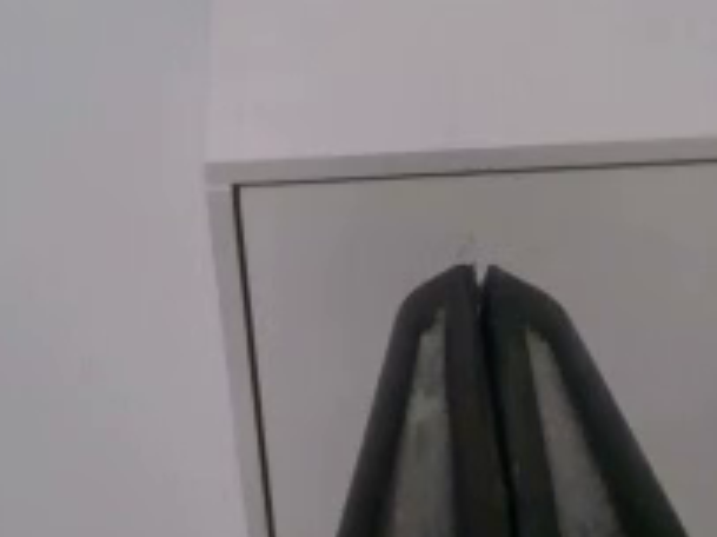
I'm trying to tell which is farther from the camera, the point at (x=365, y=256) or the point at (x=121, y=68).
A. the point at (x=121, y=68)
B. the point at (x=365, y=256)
A

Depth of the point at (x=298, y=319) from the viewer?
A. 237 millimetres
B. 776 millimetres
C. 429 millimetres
C

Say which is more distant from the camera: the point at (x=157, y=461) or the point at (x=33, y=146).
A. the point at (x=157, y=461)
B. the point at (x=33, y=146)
A

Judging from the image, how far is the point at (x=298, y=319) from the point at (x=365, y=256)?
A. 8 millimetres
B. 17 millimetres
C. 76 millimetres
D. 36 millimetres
D

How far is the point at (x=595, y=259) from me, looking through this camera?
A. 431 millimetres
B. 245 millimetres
A

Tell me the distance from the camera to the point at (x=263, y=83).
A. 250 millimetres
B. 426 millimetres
B

